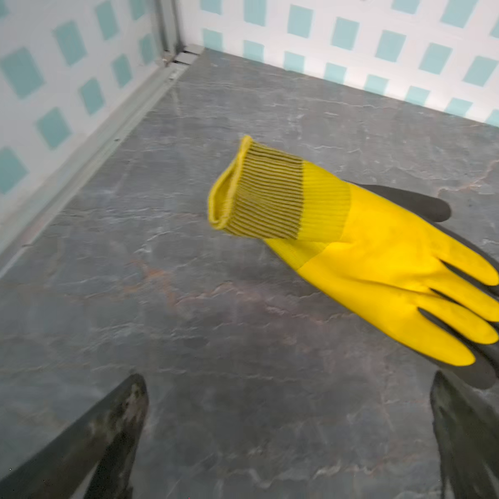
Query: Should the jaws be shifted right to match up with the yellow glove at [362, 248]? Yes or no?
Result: Yes
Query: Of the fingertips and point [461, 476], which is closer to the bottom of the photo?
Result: Point [461, 476]
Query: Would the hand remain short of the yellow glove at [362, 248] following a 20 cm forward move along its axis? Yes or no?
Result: No
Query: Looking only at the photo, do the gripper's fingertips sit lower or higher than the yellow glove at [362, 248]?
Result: Lower
